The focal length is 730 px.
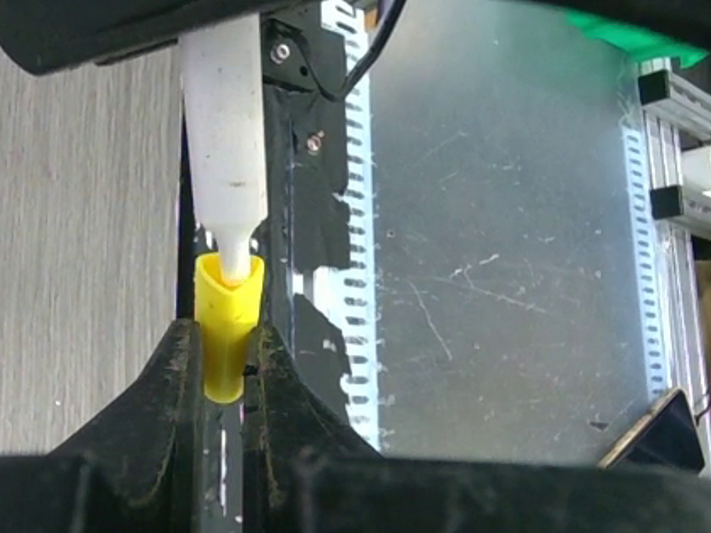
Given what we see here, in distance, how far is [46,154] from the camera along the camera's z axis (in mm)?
305

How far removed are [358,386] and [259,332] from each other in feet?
0.971

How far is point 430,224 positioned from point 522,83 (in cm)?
17.8

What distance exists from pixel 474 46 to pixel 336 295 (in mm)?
247

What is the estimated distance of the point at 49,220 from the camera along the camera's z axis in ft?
0.991

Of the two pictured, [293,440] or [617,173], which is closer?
[293,440]

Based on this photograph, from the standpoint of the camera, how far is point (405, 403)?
448 millimetres

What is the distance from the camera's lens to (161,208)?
34.5 centimetres

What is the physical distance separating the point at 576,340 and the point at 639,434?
0.098 m

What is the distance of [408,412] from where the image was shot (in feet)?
1.478

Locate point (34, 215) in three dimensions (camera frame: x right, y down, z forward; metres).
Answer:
(-0.138, -0.022, 0.297)

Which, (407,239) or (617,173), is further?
(617,173)

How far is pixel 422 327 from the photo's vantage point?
0.470 metres

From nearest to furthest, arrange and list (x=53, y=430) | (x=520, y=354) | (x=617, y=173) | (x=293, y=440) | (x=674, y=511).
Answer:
1. (x=674, y=511)
2. (x=293, y=440)
3. (x=53, y=430)
4. (x=520, y=354)
5. (x=617, y=173)

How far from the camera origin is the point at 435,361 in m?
0.474

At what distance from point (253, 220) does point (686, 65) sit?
0.752 metres

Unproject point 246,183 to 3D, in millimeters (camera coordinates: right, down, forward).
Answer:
(-18, -14, 121)

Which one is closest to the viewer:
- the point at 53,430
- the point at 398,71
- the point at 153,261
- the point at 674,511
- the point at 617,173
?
the point at 674,511

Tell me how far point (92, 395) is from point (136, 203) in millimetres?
92

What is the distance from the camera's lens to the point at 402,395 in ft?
1.468

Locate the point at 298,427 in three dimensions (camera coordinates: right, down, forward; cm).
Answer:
(-0.7, 2.0, 9.0)

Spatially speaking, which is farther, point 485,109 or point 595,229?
point 595,229

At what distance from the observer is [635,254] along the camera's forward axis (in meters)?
0.690
